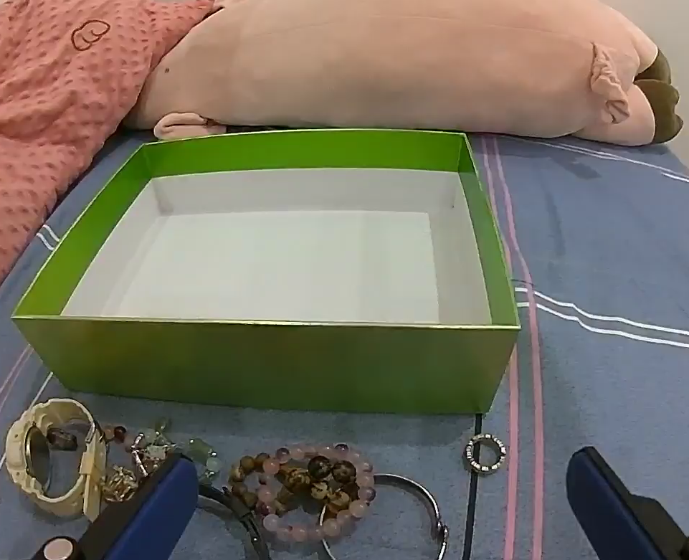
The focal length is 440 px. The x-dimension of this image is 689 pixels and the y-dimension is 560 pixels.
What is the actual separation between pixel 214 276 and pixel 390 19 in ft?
1.06

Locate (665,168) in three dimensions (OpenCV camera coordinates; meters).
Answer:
(0.423, -0.165, 0.465)

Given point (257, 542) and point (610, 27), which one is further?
point (610, 27)

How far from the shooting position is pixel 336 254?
33.1cm

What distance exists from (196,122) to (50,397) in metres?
0.36

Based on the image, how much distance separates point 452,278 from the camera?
11.98 inches

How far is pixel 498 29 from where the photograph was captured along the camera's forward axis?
39.4 cm

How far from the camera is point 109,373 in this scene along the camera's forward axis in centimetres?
22.8

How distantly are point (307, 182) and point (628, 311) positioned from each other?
0.898 feet

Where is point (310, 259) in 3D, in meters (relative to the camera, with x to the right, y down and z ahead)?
(-0.026, -0.015, 0.329)

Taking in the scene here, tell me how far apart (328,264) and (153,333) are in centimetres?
15.4

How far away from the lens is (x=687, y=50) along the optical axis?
50.2 cm

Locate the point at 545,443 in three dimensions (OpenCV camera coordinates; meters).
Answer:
(0.108, 0.087, 0.209)

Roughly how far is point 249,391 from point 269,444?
0.03m

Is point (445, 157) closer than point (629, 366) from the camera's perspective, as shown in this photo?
No

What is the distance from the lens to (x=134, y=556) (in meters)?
0.07

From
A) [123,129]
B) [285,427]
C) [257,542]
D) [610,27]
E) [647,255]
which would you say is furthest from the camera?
[123,129]

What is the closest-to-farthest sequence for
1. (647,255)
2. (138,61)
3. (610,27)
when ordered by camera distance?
(647,255) → (610,27) → (138,61)

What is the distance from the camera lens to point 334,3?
0.43 m

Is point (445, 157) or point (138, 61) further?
point (138, 61)

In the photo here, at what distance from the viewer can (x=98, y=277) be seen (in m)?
0.29

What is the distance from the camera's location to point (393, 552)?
0.572 ft

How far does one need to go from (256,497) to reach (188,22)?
587mm
